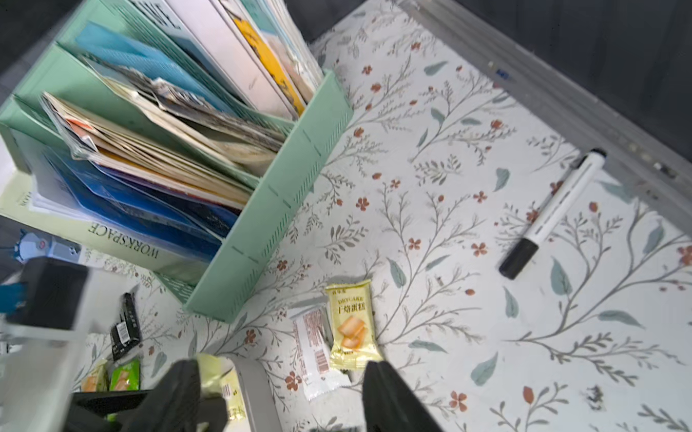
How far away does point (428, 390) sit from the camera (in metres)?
0.357

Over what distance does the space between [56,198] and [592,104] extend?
0.562m

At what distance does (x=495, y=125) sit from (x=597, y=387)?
24.9 cm

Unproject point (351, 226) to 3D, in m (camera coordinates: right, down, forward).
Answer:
(0.003, 0.011, 0.447)

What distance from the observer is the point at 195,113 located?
347 mm

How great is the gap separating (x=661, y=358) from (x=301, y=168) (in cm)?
35.9

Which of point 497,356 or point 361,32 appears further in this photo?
point 361,32

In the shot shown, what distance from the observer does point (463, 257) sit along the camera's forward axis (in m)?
0.391

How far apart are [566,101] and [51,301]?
1.678 feet

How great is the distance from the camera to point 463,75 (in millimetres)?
474

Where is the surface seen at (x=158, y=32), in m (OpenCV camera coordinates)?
(-0.234, -0.214, 0.380)

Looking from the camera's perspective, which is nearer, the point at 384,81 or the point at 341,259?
the point at 341,259

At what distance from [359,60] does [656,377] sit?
0.466m

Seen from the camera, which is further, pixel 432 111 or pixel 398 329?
pixel 432 111

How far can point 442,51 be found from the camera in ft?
1.644

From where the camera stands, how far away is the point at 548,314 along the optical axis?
350 mm

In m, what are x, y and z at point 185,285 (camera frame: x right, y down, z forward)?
(-0.229, 0.091, 0.467)

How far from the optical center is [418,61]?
1.671 ft

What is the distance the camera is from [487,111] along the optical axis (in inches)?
17.43

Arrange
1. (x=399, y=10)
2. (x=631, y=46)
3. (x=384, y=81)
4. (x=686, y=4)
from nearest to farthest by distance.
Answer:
(x=686, y=4), (x=631, y=46), (x=384, y=81), (x=399, y=10)

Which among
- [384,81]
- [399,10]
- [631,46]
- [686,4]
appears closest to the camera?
[686,4]

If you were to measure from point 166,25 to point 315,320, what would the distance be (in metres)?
0.370

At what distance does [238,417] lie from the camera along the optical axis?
391 mm
